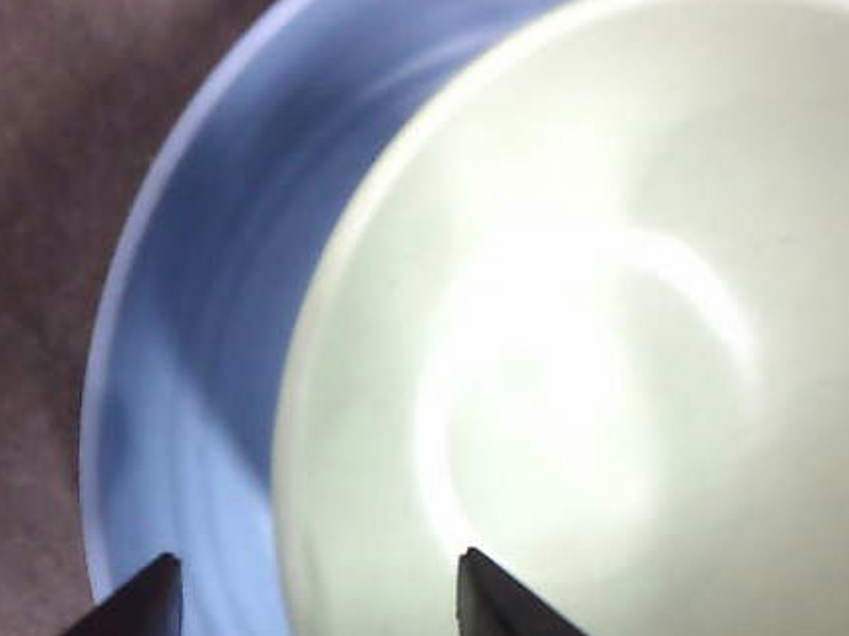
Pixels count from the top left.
For the bowl @ (609, 398), what's the left/right correction for the gripper in cm? -> 5.6 right
For the plate @ (187, 382), what's the left/right correction for the gripper in cm? -> 2.4 left
From where this photo was taken, how far away is the bowl @ (609, 398) in cm? Number only. -> 18.1
how far forward must the claw go to be level with the plate @ (187, 382)
In cm, please. Number only. -> 4.0
